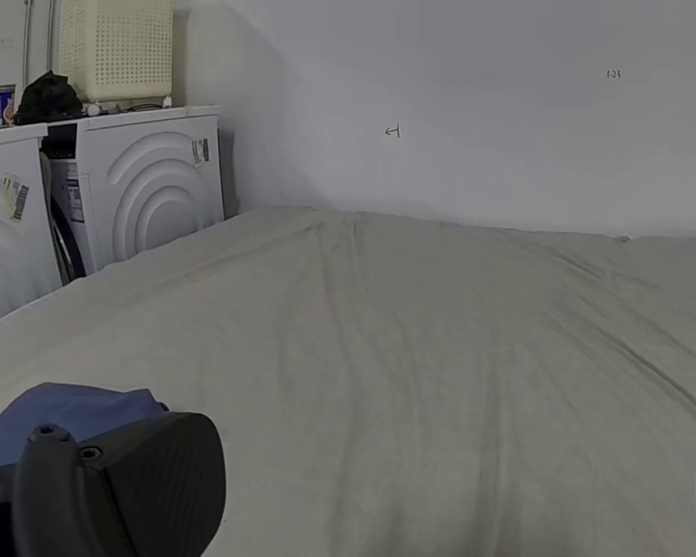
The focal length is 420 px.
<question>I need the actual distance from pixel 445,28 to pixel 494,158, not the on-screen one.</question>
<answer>approximately 40.7 cm</answer>
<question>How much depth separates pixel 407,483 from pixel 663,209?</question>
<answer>approximately 57.2 cm</answer>
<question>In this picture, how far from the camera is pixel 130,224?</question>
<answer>approximately 109.1 cm</answer>
